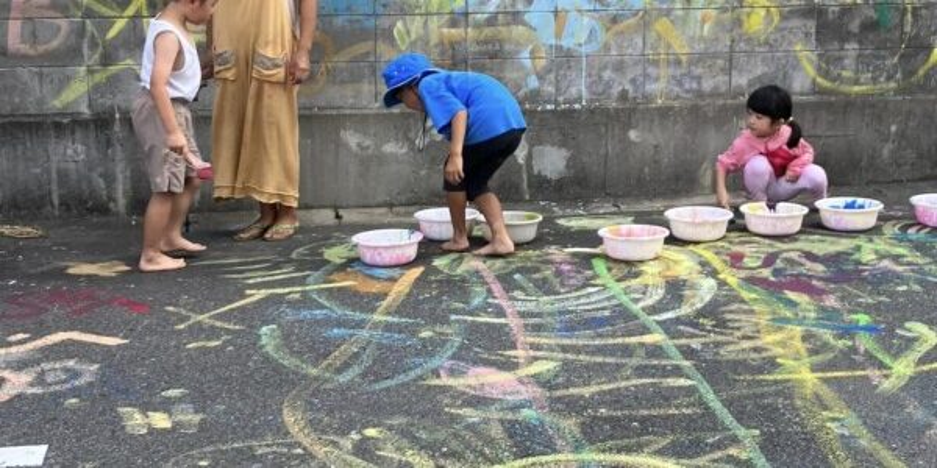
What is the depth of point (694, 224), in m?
5.191
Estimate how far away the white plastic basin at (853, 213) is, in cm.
541.0
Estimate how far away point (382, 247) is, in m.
4.801
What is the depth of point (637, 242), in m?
4.785
